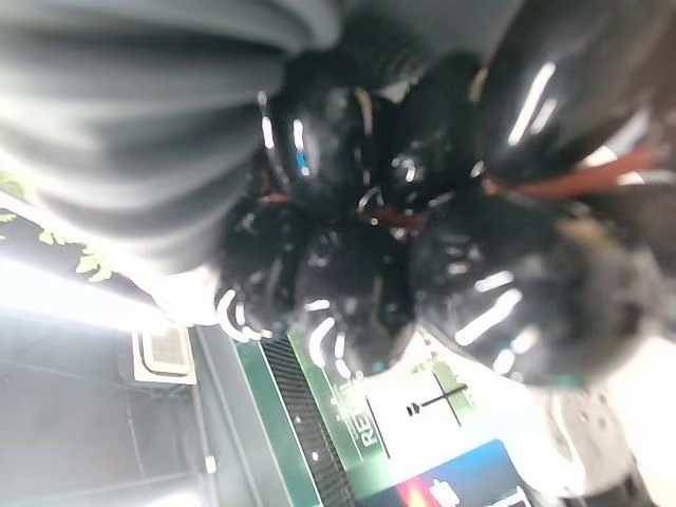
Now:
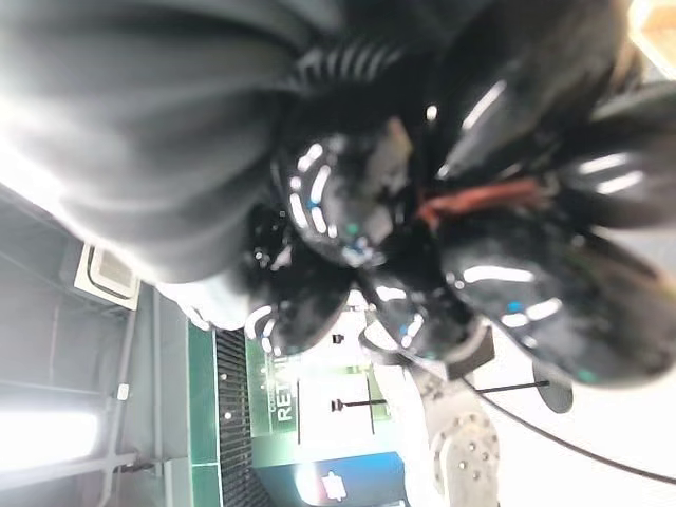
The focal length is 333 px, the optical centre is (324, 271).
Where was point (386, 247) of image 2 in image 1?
moved
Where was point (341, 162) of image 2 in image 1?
moved
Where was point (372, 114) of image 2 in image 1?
moved
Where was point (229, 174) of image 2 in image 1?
moved
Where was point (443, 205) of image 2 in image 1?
moved
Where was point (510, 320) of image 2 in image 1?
moved
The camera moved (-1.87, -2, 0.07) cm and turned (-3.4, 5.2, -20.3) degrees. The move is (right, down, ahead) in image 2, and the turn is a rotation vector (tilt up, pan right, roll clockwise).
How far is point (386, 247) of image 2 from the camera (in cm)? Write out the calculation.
In image 1: it moved, so can't triangulate
Estimated depth ≈ 7.8 cm
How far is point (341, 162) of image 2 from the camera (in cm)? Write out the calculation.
In image 1: it moved, so can't triangulate
Estimated depth ≈ 6.7 cm
